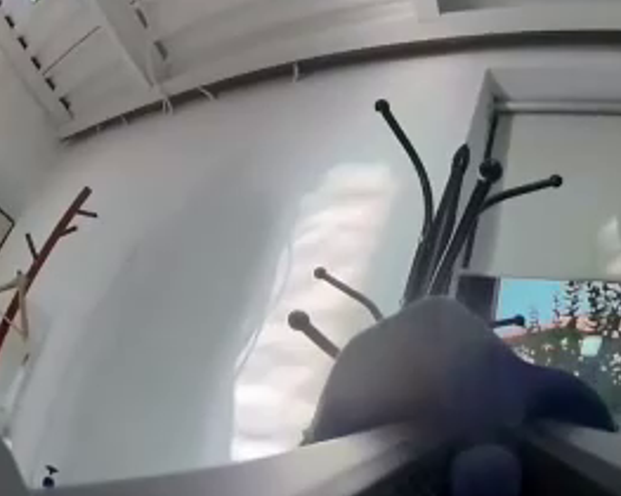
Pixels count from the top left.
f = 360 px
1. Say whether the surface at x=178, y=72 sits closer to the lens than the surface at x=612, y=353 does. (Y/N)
N.
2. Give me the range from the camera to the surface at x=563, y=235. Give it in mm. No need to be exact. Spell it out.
Seven hundred seventy-six millimetres.
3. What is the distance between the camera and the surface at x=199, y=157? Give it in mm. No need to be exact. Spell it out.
One thousand six hundred sixty-four millimetres.
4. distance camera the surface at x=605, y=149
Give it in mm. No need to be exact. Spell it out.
Eight hundred fifty-three millimetres.
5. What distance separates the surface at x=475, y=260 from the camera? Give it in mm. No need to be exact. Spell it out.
Eight hundred seventy-six millimetres.
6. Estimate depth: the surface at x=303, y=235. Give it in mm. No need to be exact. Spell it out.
Nine hundred ninety-eight millimetres.
